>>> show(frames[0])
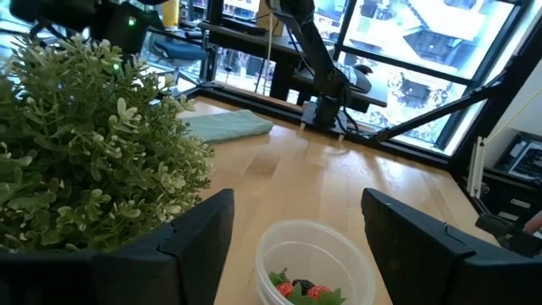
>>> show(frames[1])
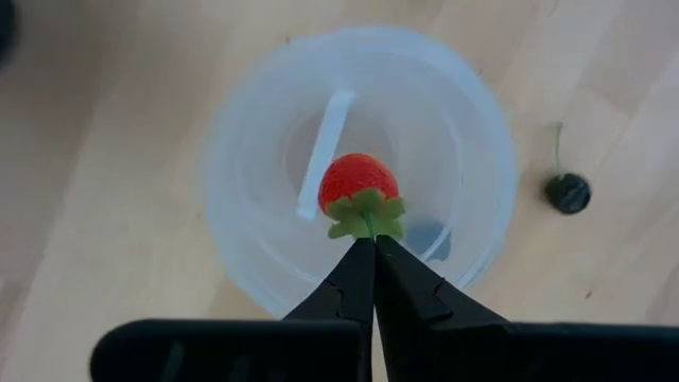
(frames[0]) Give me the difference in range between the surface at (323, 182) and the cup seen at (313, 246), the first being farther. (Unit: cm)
Around 23.9cm
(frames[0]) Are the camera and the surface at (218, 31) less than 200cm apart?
Yes
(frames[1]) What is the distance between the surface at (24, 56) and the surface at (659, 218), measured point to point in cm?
Around 38.6cm
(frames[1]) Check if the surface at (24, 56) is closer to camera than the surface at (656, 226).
Yes
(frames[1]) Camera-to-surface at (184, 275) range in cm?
Around 20.2cm
